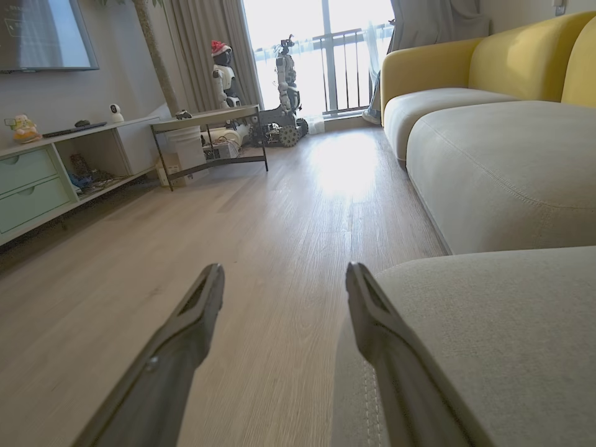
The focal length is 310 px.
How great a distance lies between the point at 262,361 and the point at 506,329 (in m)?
0.553

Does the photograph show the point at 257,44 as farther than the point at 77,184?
Yes

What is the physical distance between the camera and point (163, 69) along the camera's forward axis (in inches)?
96.12

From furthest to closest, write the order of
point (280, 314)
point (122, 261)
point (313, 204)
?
point (313, 204)
point (122, 261)
point (280, 314)

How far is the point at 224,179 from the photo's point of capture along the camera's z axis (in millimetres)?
2165

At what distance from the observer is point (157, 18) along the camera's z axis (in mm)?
2778

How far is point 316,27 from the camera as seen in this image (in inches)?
124.69

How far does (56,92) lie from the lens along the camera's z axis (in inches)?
71.22

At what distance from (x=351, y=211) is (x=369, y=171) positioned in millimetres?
552

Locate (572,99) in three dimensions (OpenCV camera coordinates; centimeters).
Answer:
(100.8, -45.7, 114.9)

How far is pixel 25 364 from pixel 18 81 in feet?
5.449

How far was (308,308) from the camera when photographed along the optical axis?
0.827 m

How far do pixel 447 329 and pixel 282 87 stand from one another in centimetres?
298.0

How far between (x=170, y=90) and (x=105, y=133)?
892 millimetres

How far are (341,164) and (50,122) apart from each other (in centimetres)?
181.9

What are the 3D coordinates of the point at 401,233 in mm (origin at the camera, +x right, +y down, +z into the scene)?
(366, 36, 1110)

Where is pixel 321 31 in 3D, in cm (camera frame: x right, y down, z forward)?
(24.0, -198.5, 318.4)

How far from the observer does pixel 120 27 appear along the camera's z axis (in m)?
2.357

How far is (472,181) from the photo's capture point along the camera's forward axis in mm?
665

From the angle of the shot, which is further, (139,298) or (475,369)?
(139,298)

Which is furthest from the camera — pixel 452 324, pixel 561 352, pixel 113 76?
pixel 113 76

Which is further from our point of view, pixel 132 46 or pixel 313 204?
pixel 132 46

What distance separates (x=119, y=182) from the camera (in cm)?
185.1
